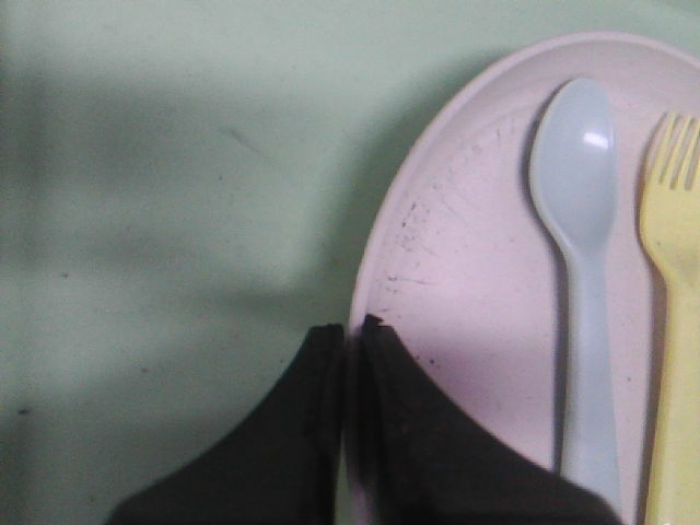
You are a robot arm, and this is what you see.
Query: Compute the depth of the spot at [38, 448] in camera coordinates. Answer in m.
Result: I'd estimate 0.110 m.
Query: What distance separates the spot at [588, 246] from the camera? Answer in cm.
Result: 17.5 cm from the camera.
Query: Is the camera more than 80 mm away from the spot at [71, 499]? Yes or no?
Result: yes
